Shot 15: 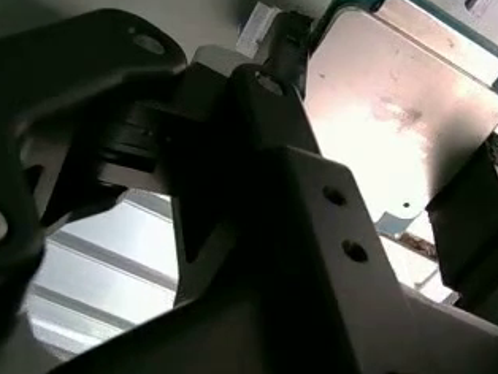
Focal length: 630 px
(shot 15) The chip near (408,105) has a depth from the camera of 14.3 cm.
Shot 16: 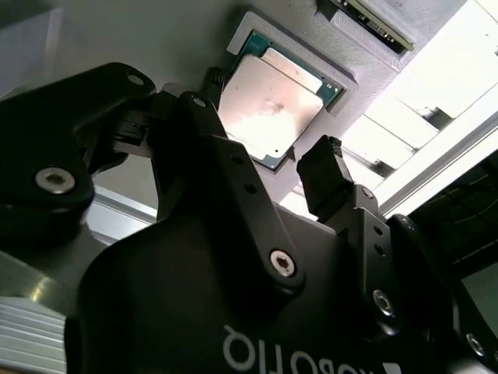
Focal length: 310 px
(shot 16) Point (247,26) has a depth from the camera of 12.0 cm.
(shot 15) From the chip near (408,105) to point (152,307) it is 19.6 cm.
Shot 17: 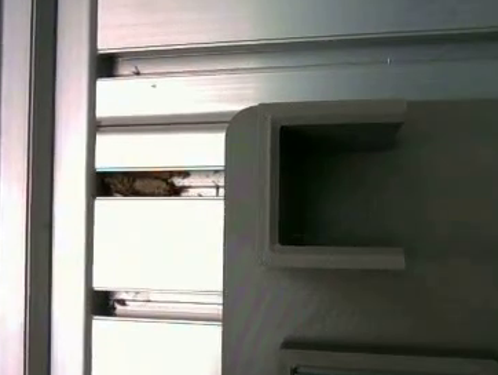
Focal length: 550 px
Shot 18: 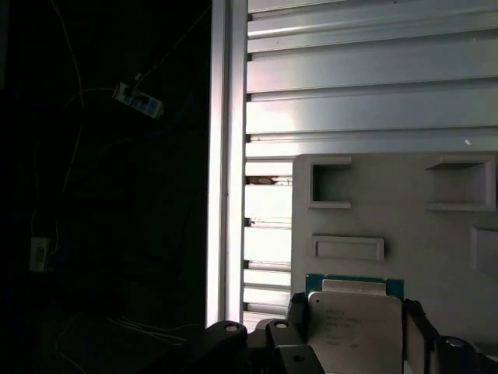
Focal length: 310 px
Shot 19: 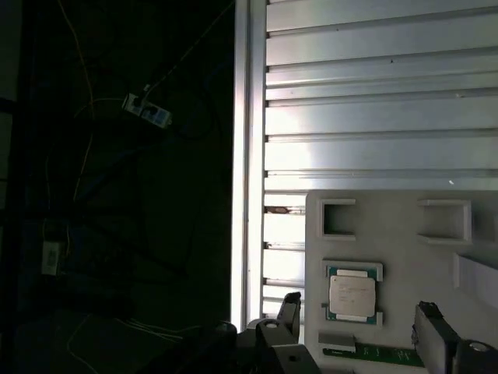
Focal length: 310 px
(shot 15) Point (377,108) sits 14.3 cm from the camera.
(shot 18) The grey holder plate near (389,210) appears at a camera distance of 25.4 cm.
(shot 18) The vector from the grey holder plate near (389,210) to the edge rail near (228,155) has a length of 15.2 cm.
